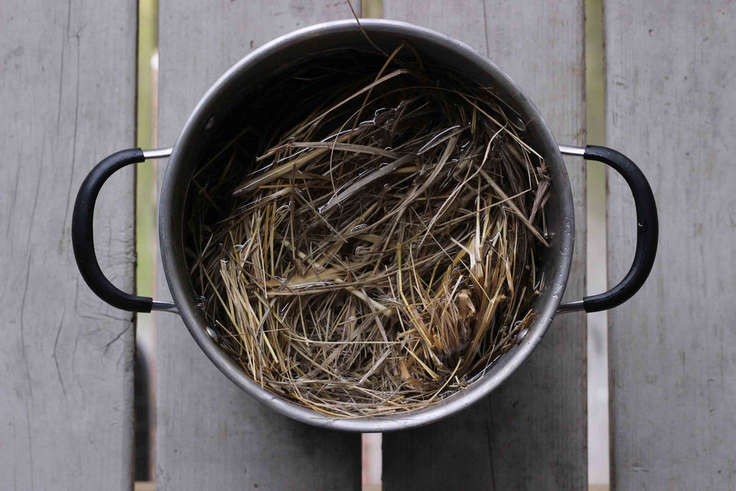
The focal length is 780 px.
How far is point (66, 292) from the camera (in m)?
0.542
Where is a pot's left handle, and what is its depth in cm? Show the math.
Location: (88, 235)
Edges: (102, 159), (113, 305)
Apparent size = sqrt((113 - 102)**2 + (305 - 159)**2) = 146 px
Actual size ~ 8.5 cm
Depth = focal length * actual size / apparent size = 780 * 8.5 / 146 = 45.4 cm
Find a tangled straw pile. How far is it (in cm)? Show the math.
Location: (367, 235)
Edges: (252, 376), (488, 90)
Apparent size = sqrt((488 - 252)**2 + (376 - 90)**2) = 371 px
Actual size ~ 24.4 cm
Depth = focal length * actual size / apparent size = 780 * 24.4 / 371 = 51.3 cm
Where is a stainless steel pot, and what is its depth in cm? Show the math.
Location: (302, 54)
Edges: (81, 195), (655, 218)
Apparent size = sqrt((655 - 81)**2 + (218 - 195)**2) = 574 px
Actual size ~ 32.8 cm
Depth = focal length * actual size / apparent size = 780 * 32.8 / 574 = 44.6 cm
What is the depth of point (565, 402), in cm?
52.8
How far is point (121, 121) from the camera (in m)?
0.541
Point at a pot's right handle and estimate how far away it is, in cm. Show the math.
Location: (642, 228)
Edges: (620, 304), (623, 155)
Apparent size = sqrt((623 - 620)**2 + (304 - 155)**2) = 149 px
Actual size ~ 8.5 cm
Depth = focal length * actual size / apparent size = 780 * 8.5 / 149 = 44.5 cm
